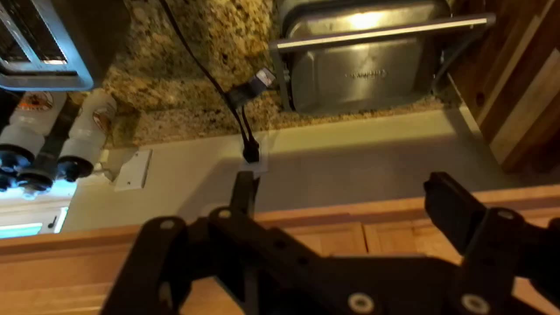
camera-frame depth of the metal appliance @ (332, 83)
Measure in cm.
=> Approximately 62.1 centimeters.
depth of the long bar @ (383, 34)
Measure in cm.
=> Approximately 49.4 centimeters.
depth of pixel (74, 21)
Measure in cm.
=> Approximately 46.6 centimeters.
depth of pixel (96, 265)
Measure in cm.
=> Approximately 30.1 centimeters.
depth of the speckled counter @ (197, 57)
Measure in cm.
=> Approximately 74.6 centimeters.
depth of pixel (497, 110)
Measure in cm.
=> Approximately 56.9 centimeters.
